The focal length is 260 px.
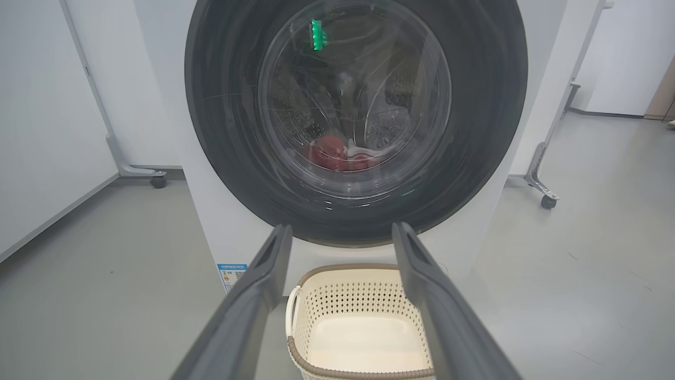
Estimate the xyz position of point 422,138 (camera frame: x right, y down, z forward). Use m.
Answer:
(0.132, -0.101, 0.409)

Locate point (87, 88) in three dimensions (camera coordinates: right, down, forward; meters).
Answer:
(-0.871, -0.394, 0.844)

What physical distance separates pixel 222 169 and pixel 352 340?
400mm

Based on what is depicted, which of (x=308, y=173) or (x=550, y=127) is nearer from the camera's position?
(x=308, y=173)

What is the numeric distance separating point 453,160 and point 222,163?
33.7cm

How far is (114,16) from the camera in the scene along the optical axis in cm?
75.6

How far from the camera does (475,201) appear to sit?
45.8 centimetres

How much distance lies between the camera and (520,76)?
0.31 metres

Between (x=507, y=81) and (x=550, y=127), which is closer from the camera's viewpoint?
(x=507, y=81)

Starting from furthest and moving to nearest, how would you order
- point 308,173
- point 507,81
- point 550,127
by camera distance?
point 550,127 → point 308,173 → point 507,81

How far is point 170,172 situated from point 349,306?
95.3cm

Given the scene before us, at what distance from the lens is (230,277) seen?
557 millimetres

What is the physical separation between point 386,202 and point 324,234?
11.8 cm

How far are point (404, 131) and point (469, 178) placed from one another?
12.6 cm

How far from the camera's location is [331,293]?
0.53 m

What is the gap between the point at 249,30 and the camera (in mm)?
317

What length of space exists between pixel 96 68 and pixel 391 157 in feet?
3.54

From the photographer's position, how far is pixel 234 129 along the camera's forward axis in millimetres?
363

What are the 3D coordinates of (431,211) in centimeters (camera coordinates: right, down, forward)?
(14.9, 1.5, 41.4)

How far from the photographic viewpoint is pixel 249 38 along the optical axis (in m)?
0.32

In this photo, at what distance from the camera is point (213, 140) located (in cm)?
35.2

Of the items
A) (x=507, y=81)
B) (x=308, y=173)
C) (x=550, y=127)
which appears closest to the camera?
(x=507, y=81)

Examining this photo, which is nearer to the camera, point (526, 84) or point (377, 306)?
point (526, 84)
